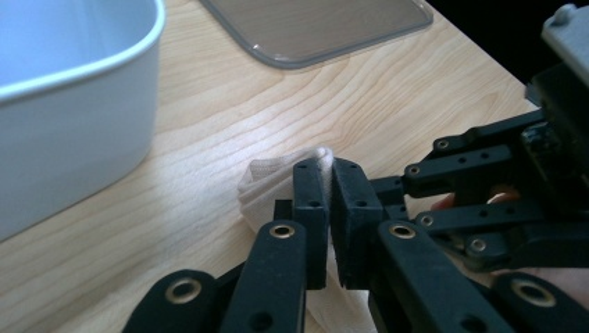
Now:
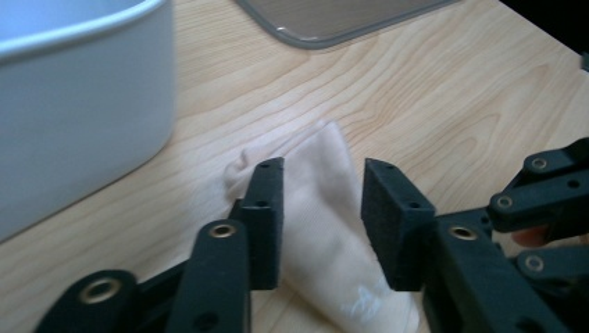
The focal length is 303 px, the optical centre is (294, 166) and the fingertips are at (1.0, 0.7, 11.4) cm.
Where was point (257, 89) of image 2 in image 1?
[233, 107]
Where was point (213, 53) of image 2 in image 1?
[191, 69]
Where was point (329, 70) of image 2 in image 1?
[302, 90]
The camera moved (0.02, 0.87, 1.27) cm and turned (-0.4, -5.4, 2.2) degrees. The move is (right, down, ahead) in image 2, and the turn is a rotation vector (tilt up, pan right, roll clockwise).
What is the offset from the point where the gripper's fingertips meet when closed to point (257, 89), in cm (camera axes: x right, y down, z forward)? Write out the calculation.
In image 1: (233, 107)
Lens distortion: small
With the camera's turn undone = (233, 107) rotated by (0.4, 5.4, -2.2) degrees = (260, 107)
Disparity in y = 107 − 89 = 18 px
Pixels from centre = 107 − 166 = -59 px
Depth = (focal length × move down − pixels from centre × move ahead) / disparity = (303 × 0.87 − (-59) × 1.27) / 18 = (263.61 − (-74.93)) / 18 = 338.54 / 18 = 18.8 cm
Right of the camera = (x − centre x) × depth / focal length = (257 − 294) × 18.8 / 303 = -2.3 cm
Down from the camera = (y − centre y) × depth / focal length = (89 − 166) × 18.8 / 303 = -4.8 cm
Offset = (right, down, depth) − fingertips = (-2.3, -4.8, 18.8) − (1.0, 0.7, 11.4) = (-3.3, -5.5, 7.4) cm
Would the fingertips close on that exact spot? no
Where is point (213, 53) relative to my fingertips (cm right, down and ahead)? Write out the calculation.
In image 1: (191, 69)
Lens distortion: small
With the camera's turn undone = (191, 69) rotated by (0.4, 5.4, -2.2) degrees = (218, 73)
Disparity in y = 73 − 53 = 20 px
Pixels from centre = 73 − 166 = -93 px
Depth = (focal length × move down − pixels from centre × move ahead) / disparity = (303 × 0.87 − (-93) × 1.27) / 20 = (263.61 − (-118.11)) / 20 = 381.72 / 20 = 19.1 cm
Right of the camera = (x − centre x) × depth / focal length = (213 − 294) × 19.1 / 303 = -5.1 cm
Down from the camera = (y − centre y) × depth / focal length = (53 − 166) × 19.1 / 303 = -7.1 cm
Offset = (right, down, depth) − fingertips = (-5.1, -7.1, 19.1) − (1.0, 0.7, 11.4) = (-6.1, -7.8, 7.7) cm
Would the fingertips close on that exact spot? no
